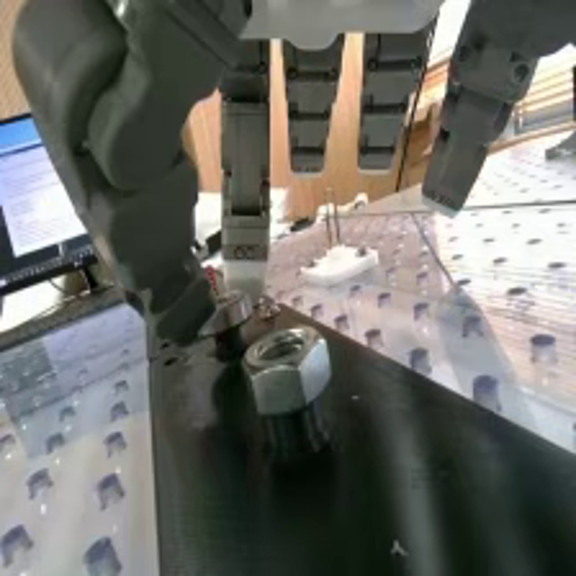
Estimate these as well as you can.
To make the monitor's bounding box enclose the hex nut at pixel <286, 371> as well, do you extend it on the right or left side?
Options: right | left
right
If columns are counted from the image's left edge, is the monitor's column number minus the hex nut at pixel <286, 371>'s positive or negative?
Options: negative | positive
negative
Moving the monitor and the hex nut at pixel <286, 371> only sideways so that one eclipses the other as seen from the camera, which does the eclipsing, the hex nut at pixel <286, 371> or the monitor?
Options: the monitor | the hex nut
the hex nut
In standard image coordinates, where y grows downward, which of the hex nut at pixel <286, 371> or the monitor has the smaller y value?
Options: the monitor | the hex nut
the monitor
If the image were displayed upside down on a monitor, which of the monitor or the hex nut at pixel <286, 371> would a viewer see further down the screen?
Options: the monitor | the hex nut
the monitor
